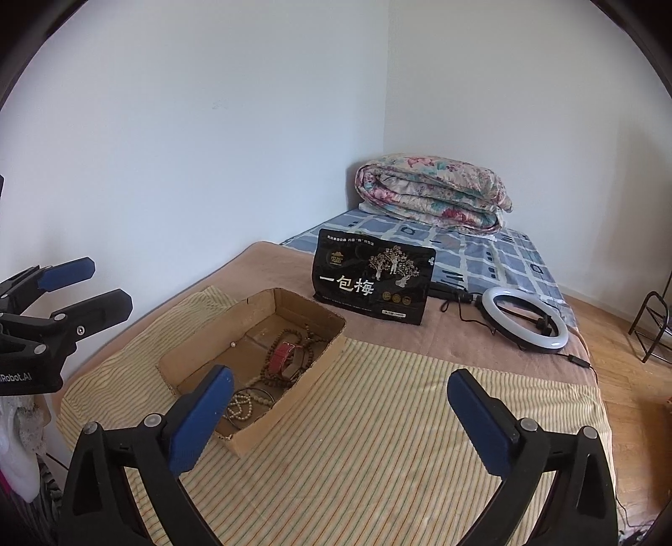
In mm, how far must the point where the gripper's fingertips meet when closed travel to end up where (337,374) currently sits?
272

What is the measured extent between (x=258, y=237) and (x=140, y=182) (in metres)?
0.429

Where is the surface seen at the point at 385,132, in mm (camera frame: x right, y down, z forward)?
(305, -1023, 1415)

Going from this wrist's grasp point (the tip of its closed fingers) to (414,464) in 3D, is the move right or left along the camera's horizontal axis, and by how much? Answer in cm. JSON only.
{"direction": "right", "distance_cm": 9.3}

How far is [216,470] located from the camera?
0.233 meters

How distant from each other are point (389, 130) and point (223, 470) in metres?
1.765

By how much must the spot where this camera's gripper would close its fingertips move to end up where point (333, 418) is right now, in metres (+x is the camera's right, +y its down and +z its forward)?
(-0.007, 0.133, 0.185)

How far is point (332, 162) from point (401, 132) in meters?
0.703

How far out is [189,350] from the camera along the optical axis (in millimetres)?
338

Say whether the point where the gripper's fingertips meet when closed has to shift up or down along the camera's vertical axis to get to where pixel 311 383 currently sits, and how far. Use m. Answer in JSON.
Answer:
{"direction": "down", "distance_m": 0.094}

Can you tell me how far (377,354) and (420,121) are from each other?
150.8 cm

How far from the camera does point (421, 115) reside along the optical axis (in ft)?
4.140

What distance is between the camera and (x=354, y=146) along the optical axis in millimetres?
1146

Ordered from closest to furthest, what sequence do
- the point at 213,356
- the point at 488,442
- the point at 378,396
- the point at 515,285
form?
the point at 488,442, the point at 378,396, the point at 213,356, the point at 515,285

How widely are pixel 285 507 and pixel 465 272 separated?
0.766 m

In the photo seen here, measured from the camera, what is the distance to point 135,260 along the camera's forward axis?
42.5 cm

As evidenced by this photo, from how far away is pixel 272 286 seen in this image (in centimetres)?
59.0

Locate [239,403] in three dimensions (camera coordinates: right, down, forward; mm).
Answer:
(-134, 153, 312)

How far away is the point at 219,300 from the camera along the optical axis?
1.707 ft

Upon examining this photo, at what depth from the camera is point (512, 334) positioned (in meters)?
0.432

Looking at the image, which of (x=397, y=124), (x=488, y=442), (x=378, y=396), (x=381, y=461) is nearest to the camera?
(x=488, y=442)

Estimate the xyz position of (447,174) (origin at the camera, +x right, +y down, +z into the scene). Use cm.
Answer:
(47.7, -51.3, 97.5)

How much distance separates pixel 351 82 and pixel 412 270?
1045 mm

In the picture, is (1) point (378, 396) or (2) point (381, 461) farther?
(1) point (378, 396)

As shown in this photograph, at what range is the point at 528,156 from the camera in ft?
3.534

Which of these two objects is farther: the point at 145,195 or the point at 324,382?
the point at 145,195

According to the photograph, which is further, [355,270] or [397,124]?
[397,124]
